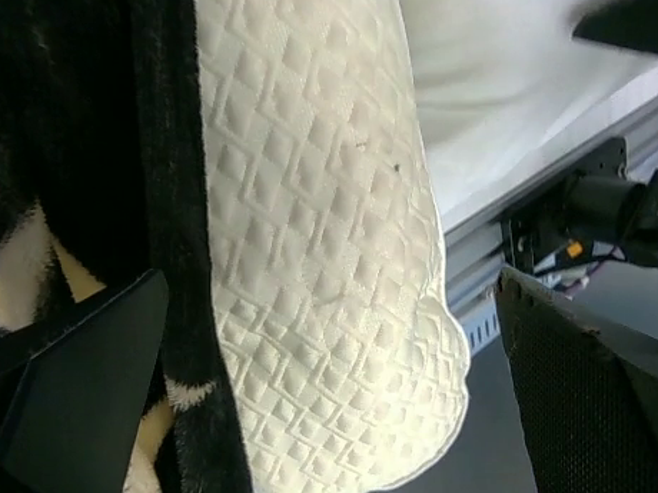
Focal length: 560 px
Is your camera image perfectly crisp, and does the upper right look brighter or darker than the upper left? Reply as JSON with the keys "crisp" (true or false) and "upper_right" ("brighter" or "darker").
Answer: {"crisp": false, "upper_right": "brighter"}
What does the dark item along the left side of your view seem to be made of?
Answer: It seems to be made of a soft, plush, fleecy fabric.
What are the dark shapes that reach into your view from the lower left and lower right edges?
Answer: They look like the fingers of your own gripper.
